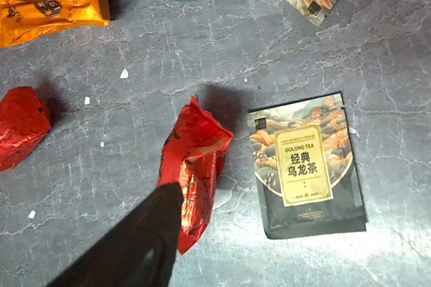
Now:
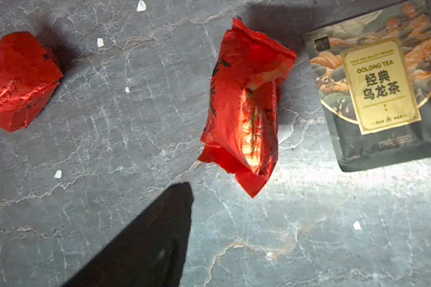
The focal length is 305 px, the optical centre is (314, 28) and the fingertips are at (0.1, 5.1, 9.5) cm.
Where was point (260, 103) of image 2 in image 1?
[198, 172]
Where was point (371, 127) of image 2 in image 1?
[292, 201]
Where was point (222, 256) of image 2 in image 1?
out of view
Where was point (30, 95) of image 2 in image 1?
[20, 143]
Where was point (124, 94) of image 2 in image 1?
[99, 148]
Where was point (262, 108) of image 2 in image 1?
[199, 176]
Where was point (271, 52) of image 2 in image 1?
[215, 129]
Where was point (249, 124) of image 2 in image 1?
[186, 190]
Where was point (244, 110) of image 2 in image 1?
[182, 178]
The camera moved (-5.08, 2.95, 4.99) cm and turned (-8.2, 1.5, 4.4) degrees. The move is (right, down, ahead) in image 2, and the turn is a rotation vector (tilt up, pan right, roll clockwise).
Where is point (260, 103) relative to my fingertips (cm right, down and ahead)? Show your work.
Same point in image 1: (198, 172)
Lens distortion: small
With the camera's turn undone = (198, 172) rotated by (8.2, -1.5, -4.4) degrees = (205, 131)
Parallax in x = 205 - 260 = -55 px
Pixels from centre = 205 - 314 = -109 px
Depth = (focal length * move right - pixels from centre * move ahead) / parallax = (305 * (-5.08) - (-109) * 4.99) / (-55) = (-1549.4 - (-543.91)) / (-55) = -1005.49 / (-55) = 18.3 cm
Right of the camera: about -3.3 cm
Down from the camera: about 4.2 cm
Offset = (right, down, depth) - fingertips = (-3.3, 4.2, 18.3) - (0.1, 5.1, 9.5) = (-3.4, -0.9, 8.8) cm
Between the fingers? no
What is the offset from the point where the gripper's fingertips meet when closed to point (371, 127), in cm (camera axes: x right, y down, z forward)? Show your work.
Same point in image 1: (292, 201)
Lens distortion: small
With the camera's turn undone = (292, 201) rotated by (8.2, -1.5, -4.4) degrees = (297, 149)
Parallax in x = 297 - 371 = -74 px
Pixels from centre = 297 - 314 = -17 px
Depth = (focal length * move right - pixels from centre * move ahead) / parallax = (305 * (-5.08) - (-17) * 4.99) / (-74) = (-1549.4 - (-84.83)) / (-74) = -1464.57 / (-74) = 19.8 cm
Right of the camera: about 3.7 cm
Down from the camera: about 6.1 cm
Offset = (right, down, depth) - fingertips = (3.7, 6.1, 19.8) - (0.1, 5.1, 9.5) = (3.6, 1.0, 10.3) cm
Between the fingers? no
